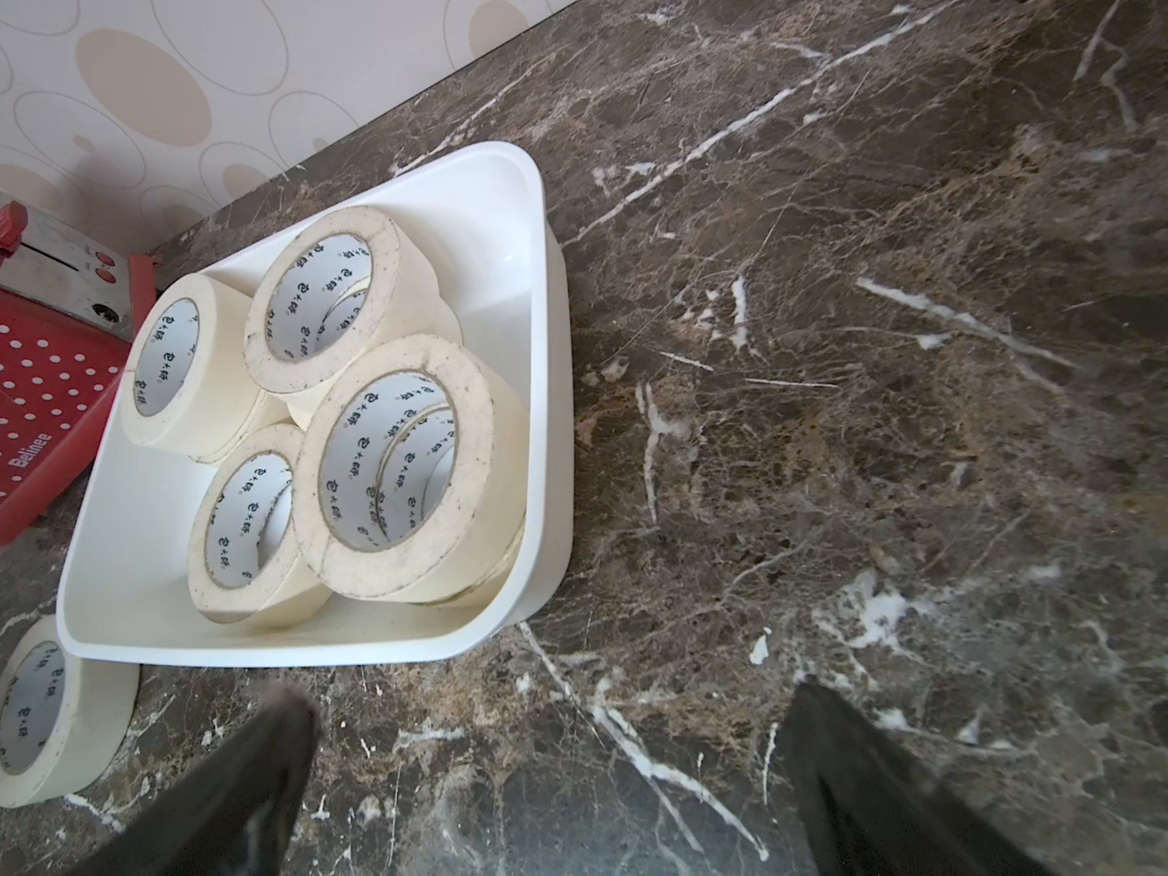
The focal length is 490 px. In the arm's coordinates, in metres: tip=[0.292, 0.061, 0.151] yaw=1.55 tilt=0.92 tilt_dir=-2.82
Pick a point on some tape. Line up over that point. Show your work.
Tape: at (414, 451)
Spot straight below the gripper: (690, 679)
Offset right in the image ≈ -0.136 m
Offset up in the image ≈ 0.107 m
Image right, in the arm's axes = (cos(yaw), sin(yaw)) = (cos(1.55), sin(1.55)) = (0.021, 1.000)
Image up, in the arm's axes = (-sin(yaw), cos(yaw)) = (-1.000, 0.021)
Move = offset right × image right + offset up × image up = -0.136 × (0.021, 1.000) + 0.107 × (-1.000, 0.021) = (-0.110, -0.134) m
Goal = tip + move = (0.292, 0.061) + (-0.110, -0.134) = (0.182, -0.073) m
Length of the move = √((-0.110)² + (-0.134)²) = 0.173 m
Lined up before moving (within 0.02 m)? 0.173 ≥ 0.02, so no
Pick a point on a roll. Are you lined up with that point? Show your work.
Roll: at (54, 768)
Spot straight below the gripper: (690, 679)
Offset right in the image ≈ -0.417 m
Offset up in the image ≈ -0.061 m
Image right, in the arm's axes = (cos(yaw), sin(yaw)) = (cos(1.55), sin(1.55)) = (0.021, 1.000)
Image up, in the arm's axes = (-sin(yaw), cos(yaw)) = (-1.000, 0.021)
Move = offset right × image right + offset up × image up = -0.417 × (0.021, 1.000) + (-0.061) × (-1.000, 0.021) = (0.052, -0.418) m
Goal = tip + move = (0.292, 0.061) + (0.052, -0.418) = (0.344, -0.357) m
Length of the move = √(0.052² + (-0.418)²) = 0.421 m
Lined up (within 0.02 m)? 0.421 ≥ 0.02, so no
